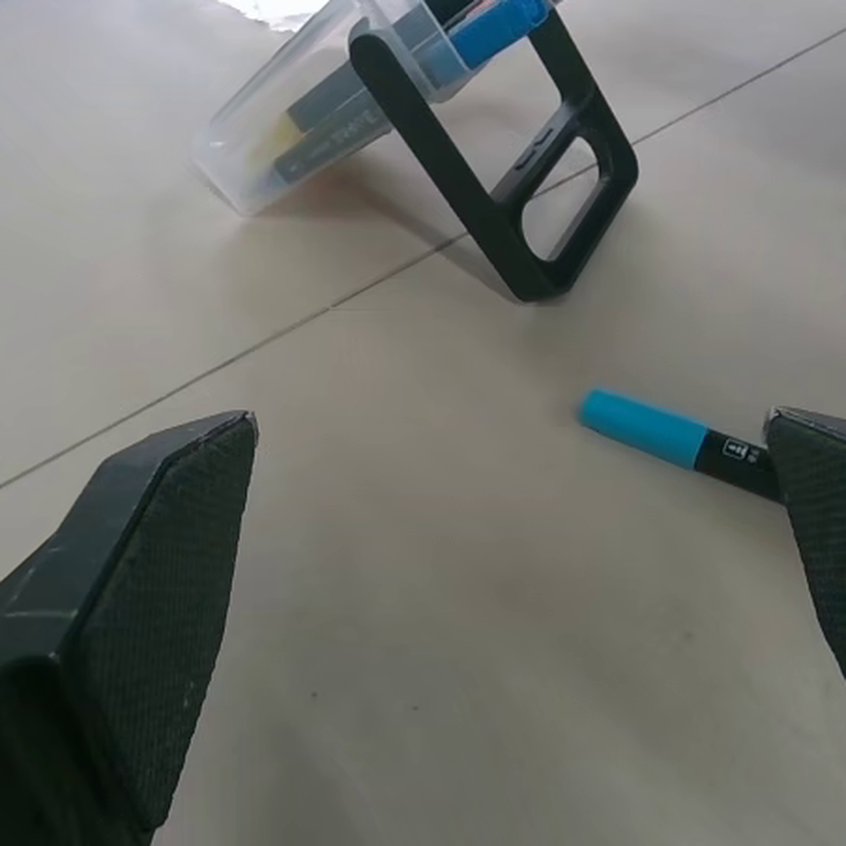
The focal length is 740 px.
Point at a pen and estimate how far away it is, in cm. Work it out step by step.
Pixel: (667, 435)
Endpoints: (677, 463), (693, 419)
Size in the image = √((693 − 677)² + (463 − 419)²) = 47 px
True size ≈ 1.3 cm
Distance = focal length × true size / size in the image = 740 × 1.3 / 47 = 20.5 cm
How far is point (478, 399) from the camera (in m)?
0.212
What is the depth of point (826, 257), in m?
0.235
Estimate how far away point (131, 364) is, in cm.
23.5
